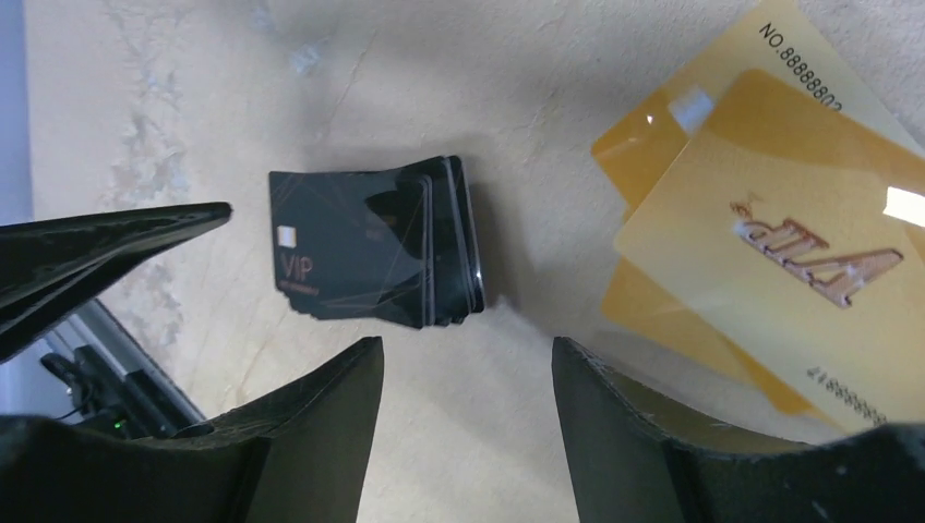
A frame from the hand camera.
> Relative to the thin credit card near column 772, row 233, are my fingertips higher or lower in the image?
lower
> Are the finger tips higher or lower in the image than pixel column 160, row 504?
higher
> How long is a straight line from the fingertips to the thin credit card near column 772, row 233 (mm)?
89
